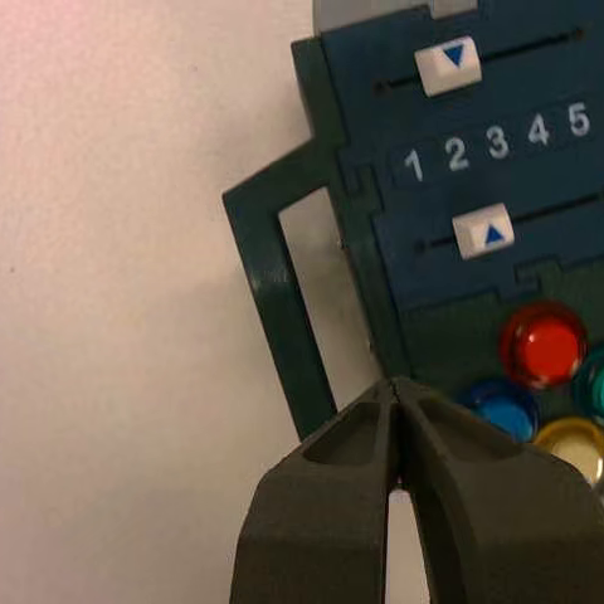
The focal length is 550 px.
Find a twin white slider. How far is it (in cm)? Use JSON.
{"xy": [448, 66], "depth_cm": 16.8}
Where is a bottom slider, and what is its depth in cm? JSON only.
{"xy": [485, 233], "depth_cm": 17.8}
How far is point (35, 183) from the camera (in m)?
0.26
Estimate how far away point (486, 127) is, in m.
0.19
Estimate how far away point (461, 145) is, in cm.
18.6
